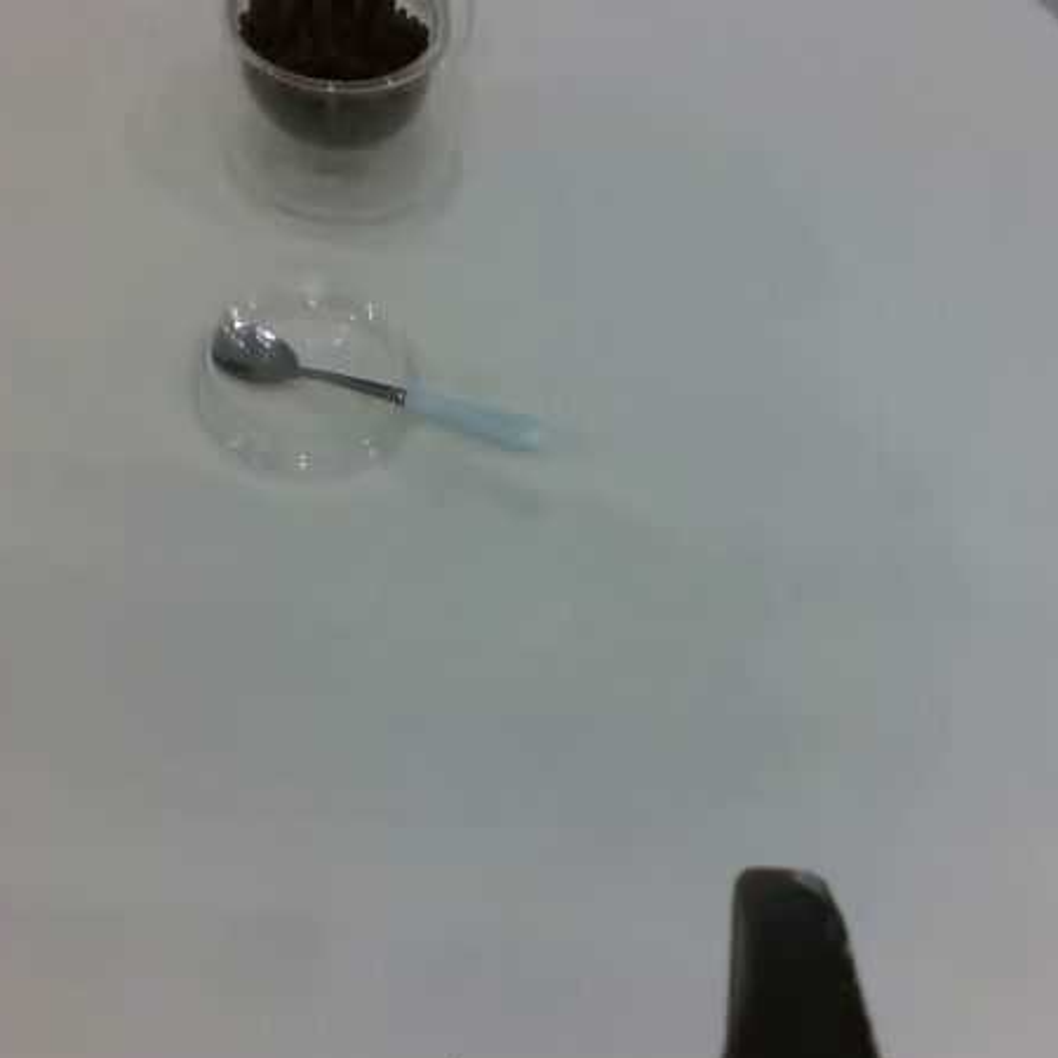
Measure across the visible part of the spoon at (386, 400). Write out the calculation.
True span ≈ 13.2 cm
Endpoints: (211, 340), (533, 451)
Apparent span = √((533 − 211)² + (451 − 340)²) = 341 px
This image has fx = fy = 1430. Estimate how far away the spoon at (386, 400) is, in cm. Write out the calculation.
Distance = focal length × true span ÷ apparent span = 1430 × 13.2 ÷ 341 = 55.4 cm
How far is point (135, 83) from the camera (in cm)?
61.9
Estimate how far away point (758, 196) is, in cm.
63.1
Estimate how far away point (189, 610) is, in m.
0.50
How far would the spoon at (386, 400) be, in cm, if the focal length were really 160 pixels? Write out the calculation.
Distance = focal length × true span ÷ apparent span = 160 × 13.2 ÷ 341 = 6.2 cm
